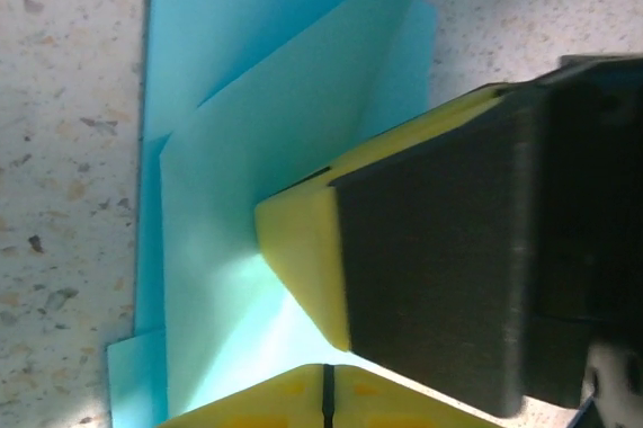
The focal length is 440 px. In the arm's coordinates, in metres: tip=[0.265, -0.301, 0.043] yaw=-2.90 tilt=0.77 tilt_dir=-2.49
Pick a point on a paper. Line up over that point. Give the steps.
Paper: at (284, 118)
Going straight down, the gripper lands at: (246, 334)
Error right in the picture ≈ 0.013 m
Error up in the picture ≈ 0.057 m
Picture right, in the arm's axes = (cos(yaw), sin(yaw)) = (cos(-2.90), sin(-2.90)) = (-0.971, -0.239)
Picture up, in the arm's axes = (-sin(yaw), cos(yaw)) = (0.239, -0.971)
Move = error right × picture right + error up × picture up = 0.013 × (-0.971, -0.239) + 0.057 × (0.239, -0.971) = (0.001, -0.058) m
Target = tip + move = (0.265, -0.301) + (0.001, -0.058) = (0.266, -0.359) m
Distance to move = √(0.001² + (-0.058)²) = 0.058 m
Lined up already (within 0.02 m)? 0.058 ≥ 0.02, so no
